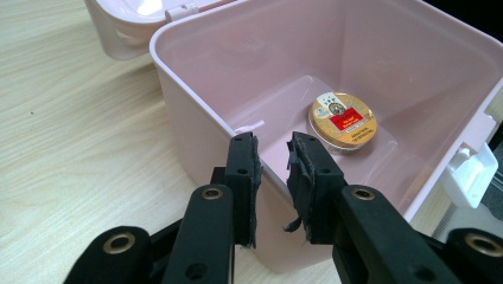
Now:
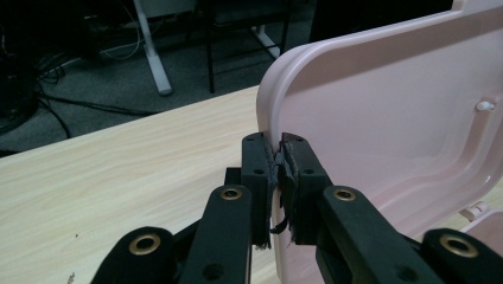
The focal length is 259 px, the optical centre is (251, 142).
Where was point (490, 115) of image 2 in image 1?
out of view
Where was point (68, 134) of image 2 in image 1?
out of view
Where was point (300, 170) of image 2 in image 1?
on the gripper
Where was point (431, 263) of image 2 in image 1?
on the gripper
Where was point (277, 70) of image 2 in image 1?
out of view
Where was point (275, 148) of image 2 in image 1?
moved
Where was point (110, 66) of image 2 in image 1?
out of view
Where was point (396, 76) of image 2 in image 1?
out of view
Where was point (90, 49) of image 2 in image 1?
out of view
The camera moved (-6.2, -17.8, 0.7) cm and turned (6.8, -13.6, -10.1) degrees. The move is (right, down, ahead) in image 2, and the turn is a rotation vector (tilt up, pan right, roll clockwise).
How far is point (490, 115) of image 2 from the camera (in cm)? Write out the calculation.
In image 1: out of view, so can't triangulate
Depth ≈ 21.1 cm
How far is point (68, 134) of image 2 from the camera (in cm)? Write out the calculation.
In image 1: out of view, so can't triangulate
Depth ≈ 119.2 cm
